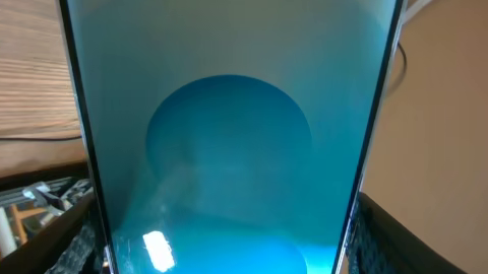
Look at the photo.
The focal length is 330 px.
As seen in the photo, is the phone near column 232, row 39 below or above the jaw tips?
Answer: above
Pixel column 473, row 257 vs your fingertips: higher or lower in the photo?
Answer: lower
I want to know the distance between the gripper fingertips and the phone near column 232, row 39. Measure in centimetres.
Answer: 5.2 cm
